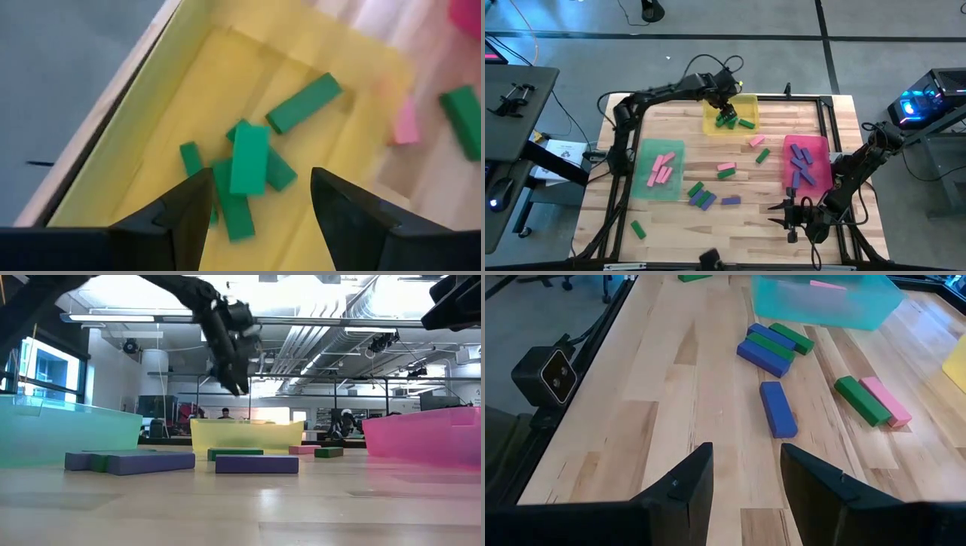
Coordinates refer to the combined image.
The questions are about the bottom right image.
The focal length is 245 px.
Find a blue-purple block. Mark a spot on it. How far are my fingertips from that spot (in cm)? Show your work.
Where the fingertips would meet: pixel (753, 452), depth ≈ 10.9 cm
Blue-purple block: pixel (776, 408), depth ≈ 28.1 cm
Ahead = object depth − fingertip depth = 28.1 − 10.9 = 17.2 cm
Right of the fingertips ≈ 4.3 cm
Down from the fingertips ≈ -2.1 cm
Total distance = √(ahead² + right² + down²) = √(17.2² + 4.3² + (-2.1)²) = 17.9 cm
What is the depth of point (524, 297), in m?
1.902
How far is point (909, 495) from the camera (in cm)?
24.0
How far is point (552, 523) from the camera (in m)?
0.036
